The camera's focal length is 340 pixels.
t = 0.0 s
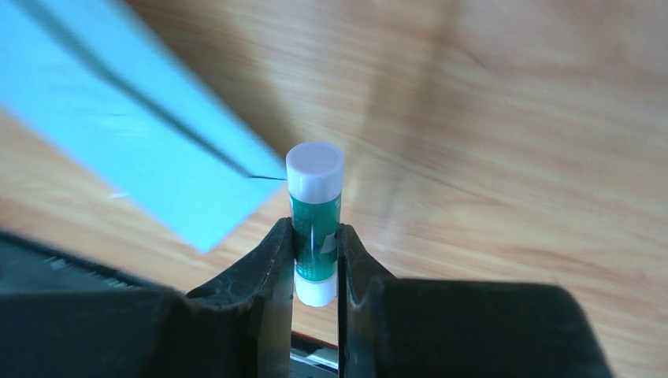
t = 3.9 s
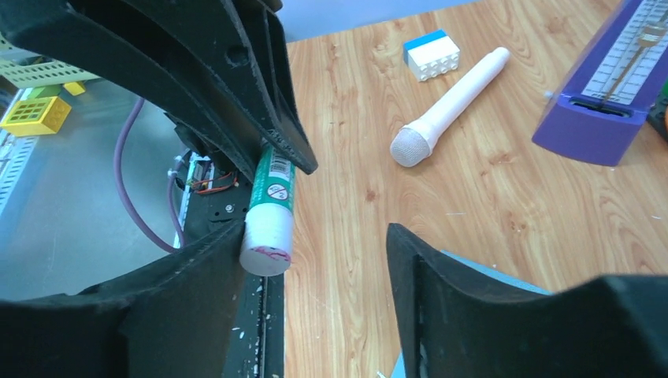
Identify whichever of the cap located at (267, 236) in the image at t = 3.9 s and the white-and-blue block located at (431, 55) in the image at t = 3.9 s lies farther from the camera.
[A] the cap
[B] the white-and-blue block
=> B
